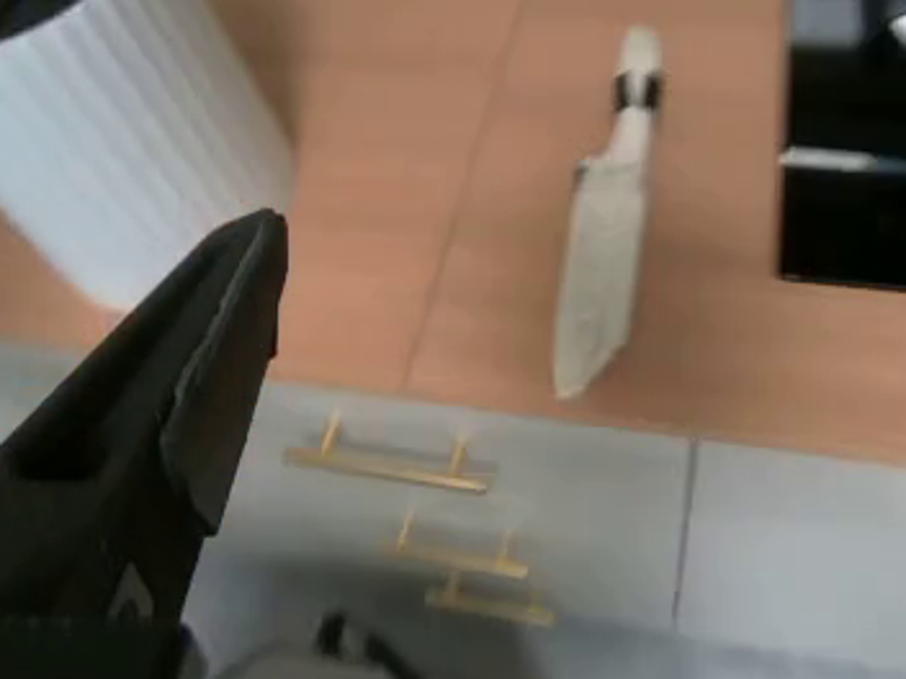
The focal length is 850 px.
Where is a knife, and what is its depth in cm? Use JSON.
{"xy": [600, 230], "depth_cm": 44.6}
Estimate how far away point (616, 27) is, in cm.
52.9
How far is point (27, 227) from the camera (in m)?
0.453
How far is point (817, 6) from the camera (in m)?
0.518
